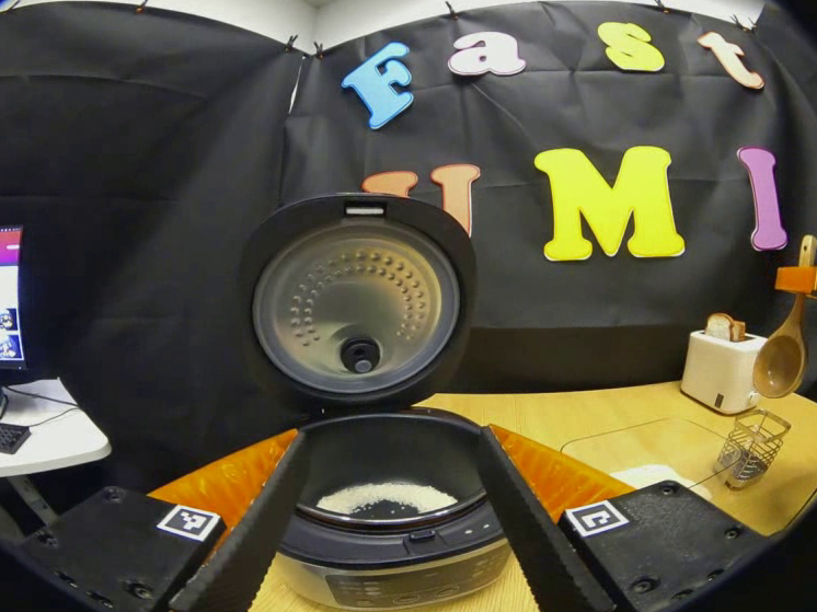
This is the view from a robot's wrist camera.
(1) In 'the lid is ___ the camera than the rice cooker', which phrase, closer to or farther from, would make the sentence wrong?
Solution: Closer to
(2) Cropping away the lower part of the picture bit by bit, which of the rice cooker or the lid is the last to remain?
Solution: The lid
